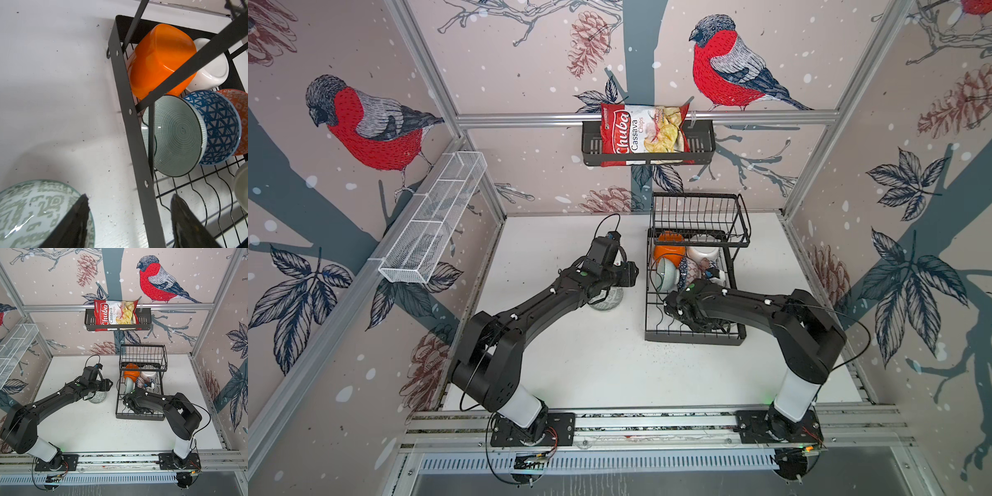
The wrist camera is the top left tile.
L/R offset to the white bowl at (212, 71) from the tips? (Unit: cm) Reply in plain English.
Answer: 16.8 cm right or so.
how far is the orange bowl at (158, 59) off the gripper line vertically in the hand cam
(Unit: cm) Reply in plain English.
Answer: 7.2 cm up in the tool frame.
How much reach is still needed along the approach axis to get level with the blue-patterned bowl at (219, 128)? (Unit: cm) Reply in plain English.
Answer: Looks like 14.2 cm.
Determine the left-right offset of the green-patterned bowl at (16, 215) from the fingertips. (Unit: cm) Reply in plain English.
Answer: Close to 13.0 cm left.
How far to the side of the end effector does the orange bowl at (158, 59) lie? (Unit: cm) Reply in plain English.
Answer: Something like 4.4 cm right.
